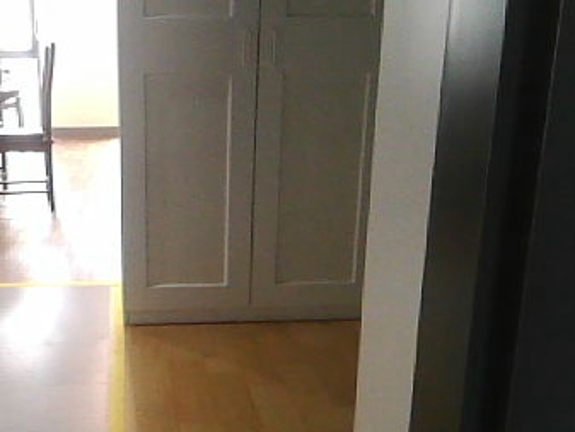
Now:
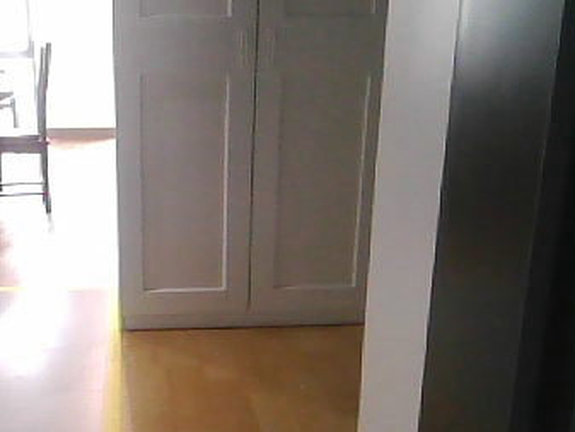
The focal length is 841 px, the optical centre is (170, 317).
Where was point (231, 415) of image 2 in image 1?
[232, 407]
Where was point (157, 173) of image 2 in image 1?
[161, 171]
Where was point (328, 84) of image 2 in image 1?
[328, 83]
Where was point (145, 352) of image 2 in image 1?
[149, 346]
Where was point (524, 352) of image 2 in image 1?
[477, 314]
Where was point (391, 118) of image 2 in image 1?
[386, 116]
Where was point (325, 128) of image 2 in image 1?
[325, 127]
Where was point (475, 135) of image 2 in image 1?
[463, 132]
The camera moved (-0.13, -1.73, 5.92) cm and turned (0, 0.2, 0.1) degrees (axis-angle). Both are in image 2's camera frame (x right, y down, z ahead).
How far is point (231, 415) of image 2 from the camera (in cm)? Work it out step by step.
Same point in image 1: (232, 407)
Lens distortion: small
With the camera's turn undone = (232, 407) rotated by (0, -0.2, -0.1) degrees = (229, 407)
Shift in y = 407 − 415 = -8 px, too small to triangulate
Depth ≈ 253.5 cm
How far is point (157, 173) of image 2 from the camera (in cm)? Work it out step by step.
Same point in image 1: (161, 171)
Lens distortion: small
With the camera's turn undone = (161, 171) rotated by (0, -0.2, -0.1) degrees = (158, 171)
Shift in y = 171 − 173 = -2 px, too small to triangulate
Depth ≈ 319.0 cm
